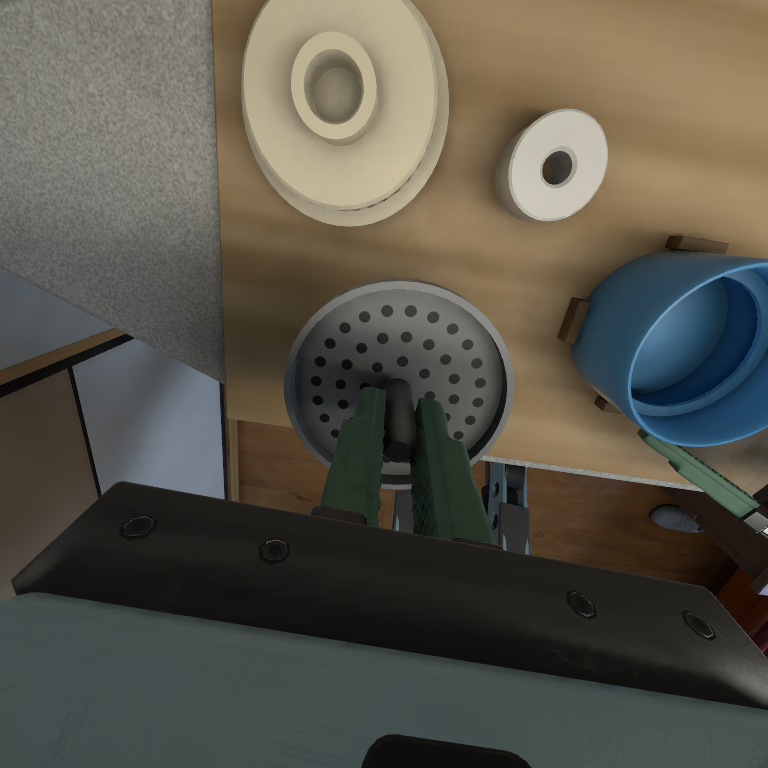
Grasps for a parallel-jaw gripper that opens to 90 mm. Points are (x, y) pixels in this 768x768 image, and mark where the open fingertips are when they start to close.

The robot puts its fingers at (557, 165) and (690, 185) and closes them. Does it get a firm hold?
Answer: No

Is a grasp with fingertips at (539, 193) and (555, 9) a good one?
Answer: No

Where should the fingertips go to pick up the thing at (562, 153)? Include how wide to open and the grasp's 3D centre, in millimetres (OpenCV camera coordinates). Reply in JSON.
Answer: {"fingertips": [[533, 100], [548, 236]], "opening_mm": 78, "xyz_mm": [101, -135, 226]}

